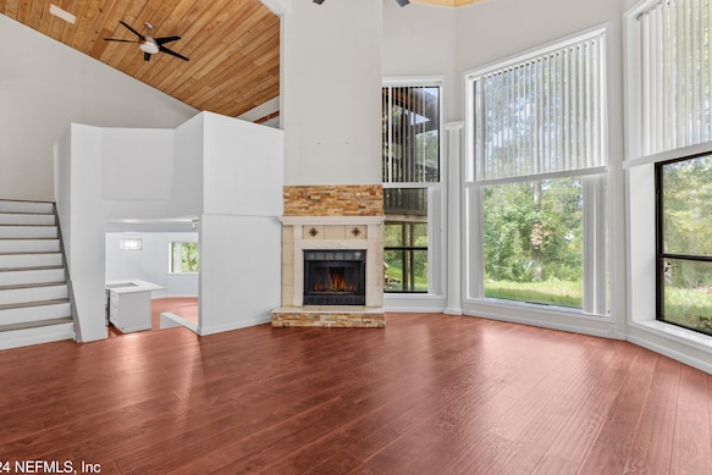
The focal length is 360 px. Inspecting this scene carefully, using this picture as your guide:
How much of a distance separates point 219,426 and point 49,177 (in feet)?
22.8

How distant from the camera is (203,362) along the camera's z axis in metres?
3.35

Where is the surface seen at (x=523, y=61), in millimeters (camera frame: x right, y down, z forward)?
(2252, -2371, 4823)

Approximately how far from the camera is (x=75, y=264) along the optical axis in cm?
428

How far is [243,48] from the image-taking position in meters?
5.67

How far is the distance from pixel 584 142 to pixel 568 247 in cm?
129

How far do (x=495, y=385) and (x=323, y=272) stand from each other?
2.78 metres

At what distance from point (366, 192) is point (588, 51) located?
317cm

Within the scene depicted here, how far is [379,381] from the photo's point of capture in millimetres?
2905

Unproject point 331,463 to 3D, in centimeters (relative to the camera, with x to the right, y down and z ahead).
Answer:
(-12, 115, 187)

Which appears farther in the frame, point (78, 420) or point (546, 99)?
point (546, 99)

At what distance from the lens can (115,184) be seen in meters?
4.58

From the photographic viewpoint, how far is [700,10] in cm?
331

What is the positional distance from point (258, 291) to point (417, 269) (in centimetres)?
237

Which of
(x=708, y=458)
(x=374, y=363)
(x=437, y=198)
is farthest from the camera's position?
(x=437, y=198)

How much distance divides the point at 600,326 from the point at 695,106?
247 cm

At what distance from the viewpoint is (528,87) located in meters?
4.80

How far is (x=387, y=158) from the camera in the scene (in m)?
5.57

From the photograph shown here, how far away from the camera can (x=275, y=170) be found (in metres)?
4.85

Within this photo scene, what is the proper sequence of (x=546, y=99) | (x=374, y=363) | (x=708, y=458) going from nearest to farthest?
(x=708, y=458) < (x=374, y=363) < (x=546, y=99)

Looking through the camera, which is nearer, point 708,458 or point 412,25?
point 708,458

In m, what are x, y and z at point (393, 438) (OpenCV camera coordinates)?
(0.22, 1.14, 2.08)

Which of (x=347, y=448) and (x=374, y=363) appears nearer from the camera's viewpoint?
(x=347, y=448)
